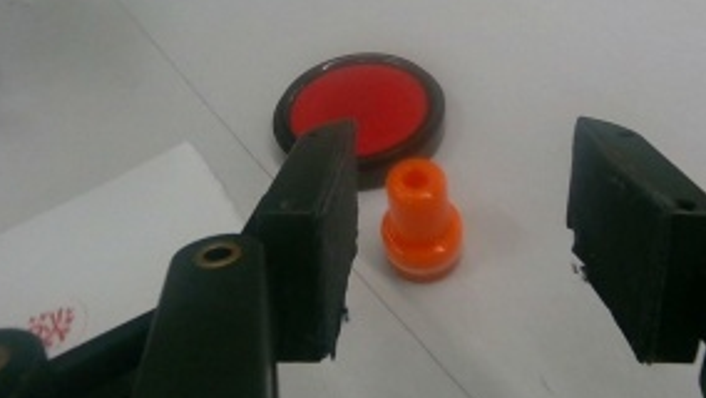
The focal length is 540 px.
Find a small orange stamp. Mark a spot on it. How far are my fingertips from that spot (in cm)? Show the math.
Where the fingertips would meet: pixel (459, 162), depth: about 11.2 cm
Small orange stamp: pixel (421, 220), depth: about 15.7 cm
Forward = object depth - fingertip depth = 15.7 - 11.2 = 4.5 cm
Right of the fingertips: about -0.7 cm
Down from the fingertips: about 1.9 cm
Total distance = sqrt(forward^2 + right^2 + down^2) = sqrt(4.5^2 + (-0.7)^2 + 1.9^2) = 4.9 cm
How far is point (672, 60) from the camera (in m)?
0.24
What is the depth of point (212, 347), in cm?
5.4
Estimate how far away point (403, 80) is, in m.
0.23
